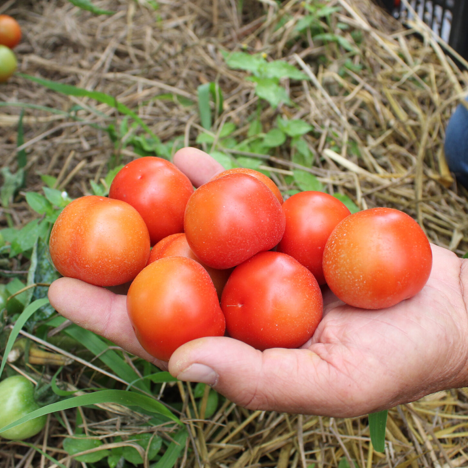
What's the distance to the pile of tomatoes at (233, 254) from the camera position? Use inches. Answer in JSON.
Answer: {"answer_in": 10.8}
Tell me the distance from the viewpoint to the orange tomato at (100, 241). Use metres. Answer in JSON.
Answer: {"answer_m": 0.272}
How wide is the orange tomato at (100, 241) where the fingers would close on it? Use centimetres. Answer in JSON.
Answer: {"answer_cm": 4.4}
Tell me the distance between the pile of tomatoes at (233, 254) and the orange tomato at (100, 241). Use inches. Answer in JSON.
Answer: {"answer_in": 2.3}
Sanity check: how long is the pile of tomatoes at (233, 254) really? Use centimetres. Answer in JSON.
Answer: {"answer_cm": 16.7}
